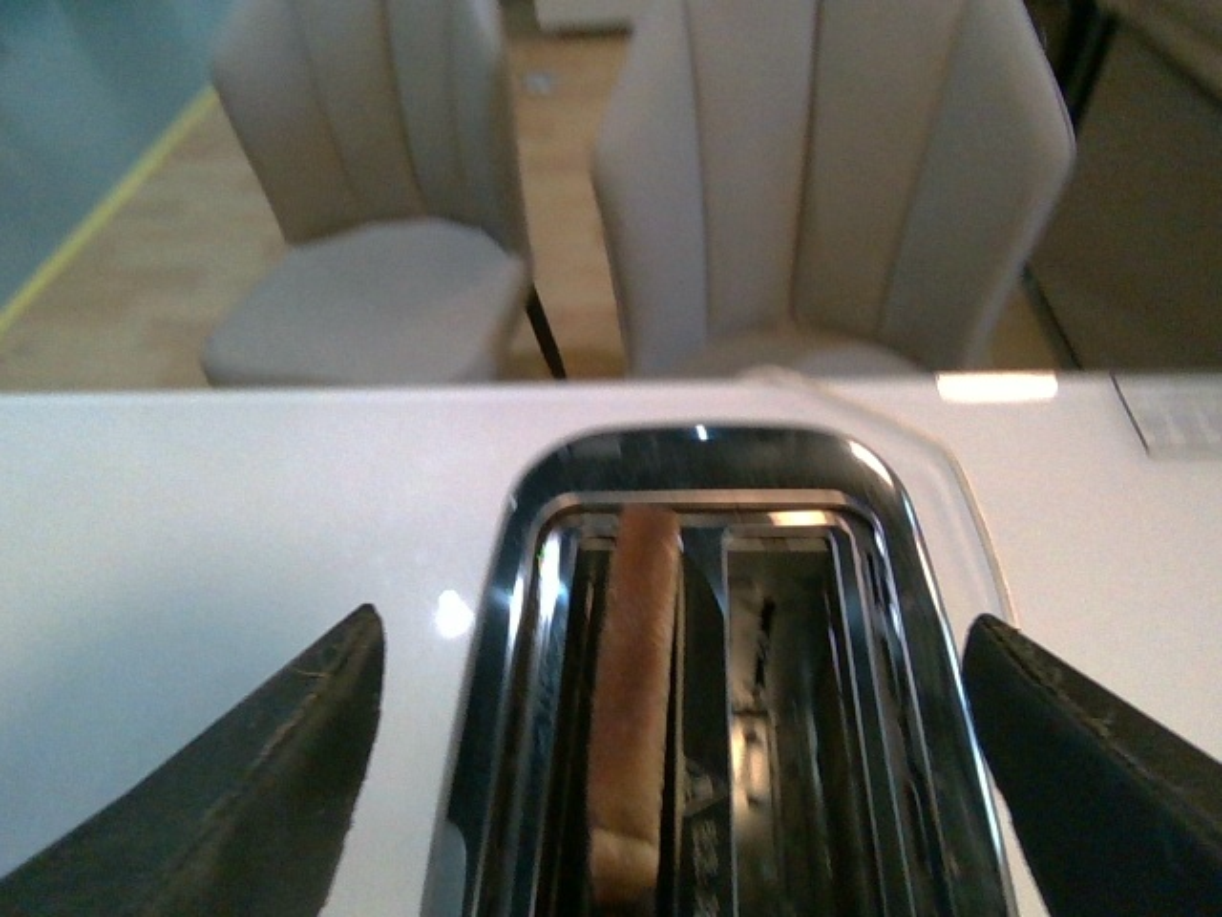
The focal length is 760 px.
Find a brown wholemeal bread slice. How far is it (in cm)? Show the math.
Position in the image: (636, 690)
Opposite edges: (593, 705), (667, 711)
Apparent size = sqrt((667 - 593)^2 + (711 - 705)^2) = 74 px
True size: about 1.9 cm
Depth = focal length * true size / apparent size = 760 * 1.9 / 74 = 19.5 cm
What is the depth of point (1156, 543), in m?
0.463
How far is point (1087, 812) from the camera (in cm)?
7.7
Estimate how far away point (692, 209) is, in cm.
90.5
